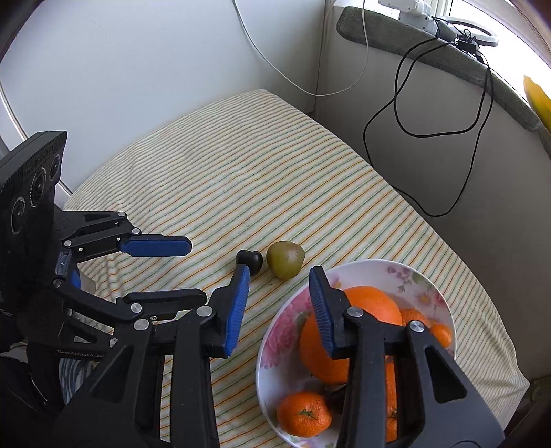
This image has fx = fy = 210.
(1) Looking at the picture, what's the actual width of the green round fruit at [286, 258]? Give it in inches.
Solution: 1.3
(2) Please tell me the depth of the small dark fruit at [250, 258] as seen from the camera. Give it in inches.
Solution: 7.0
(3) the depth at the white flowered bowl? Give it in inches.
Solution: 5.7
